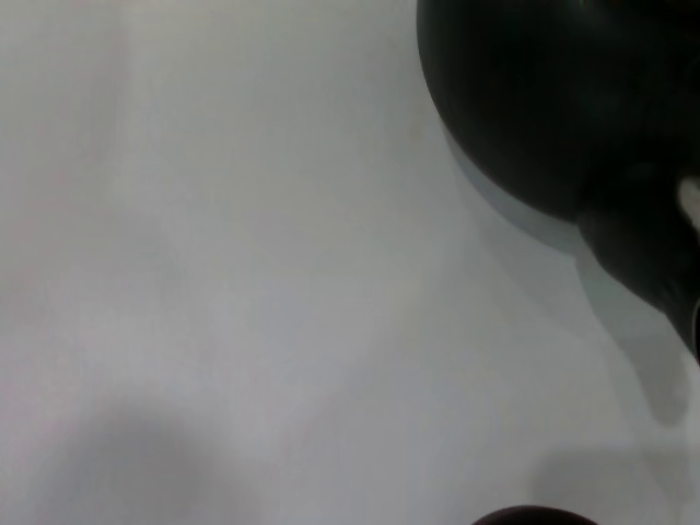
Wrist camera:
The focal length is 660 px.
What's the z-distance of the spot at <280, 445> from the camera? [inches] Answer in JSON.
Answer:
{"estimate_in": 7.7}
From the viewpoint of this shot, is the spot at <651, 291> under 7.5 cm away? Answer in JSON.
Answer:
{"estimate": false}
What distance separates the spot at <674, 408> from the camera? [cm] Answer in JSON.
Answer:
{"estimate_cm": 20.4}
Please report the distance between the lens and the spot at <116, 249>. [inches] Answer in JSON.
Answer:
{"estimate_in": 8.2}
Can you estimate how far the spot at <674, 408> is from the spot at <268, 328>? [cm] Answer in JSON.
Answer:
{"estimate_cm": 12.6}
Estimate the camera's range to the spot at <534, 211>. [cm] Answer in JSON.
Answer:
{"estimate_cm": 21.8}
